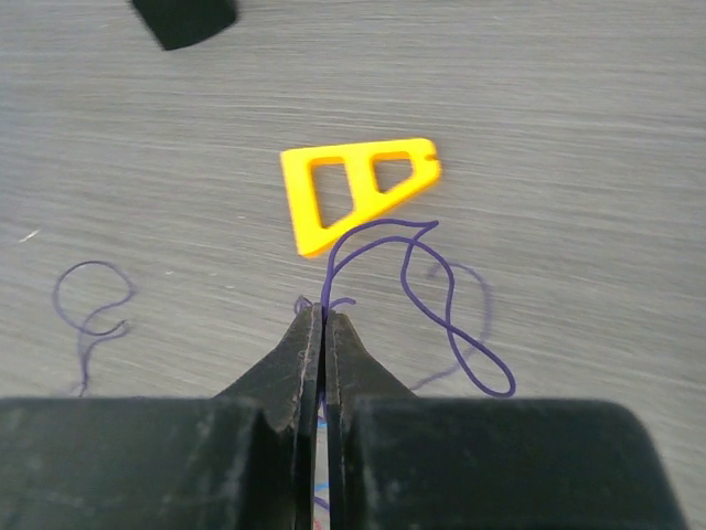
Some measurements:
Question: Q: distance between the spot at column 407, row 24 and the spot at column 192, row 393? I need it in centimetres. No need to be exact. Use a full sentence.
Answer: A string stretched from the spot at column 407, row 24 to the spot at column 192, row 393 would measure 38 centimetres.

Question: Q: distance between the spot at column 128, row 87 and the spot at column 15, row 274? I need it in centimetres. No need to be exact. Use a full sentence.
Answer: A string stretched from the spot at column 128, row 87 to the spot at column 15, row 274 would measure 23 centimetres.

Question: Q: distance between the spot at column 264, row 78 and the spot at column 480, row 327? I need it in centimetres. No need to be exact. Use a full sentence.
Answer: A string stretched from the spot at column 264, row 78 to the spot at column 480, row 327 would measure 31 centimetres.

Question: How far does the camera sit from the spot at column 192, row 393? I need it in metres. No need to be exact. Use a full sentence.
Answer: The camera is separated from the spot at column 192, row 393 by 0.40 metres.

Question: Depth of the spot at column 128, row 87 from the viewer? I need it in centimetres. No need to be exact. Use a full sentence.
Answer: The camera is separated from the spot at column 128, row 87 by 50 centimetres.

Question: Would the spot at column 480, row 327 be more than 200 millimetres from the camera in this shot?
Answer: Yes

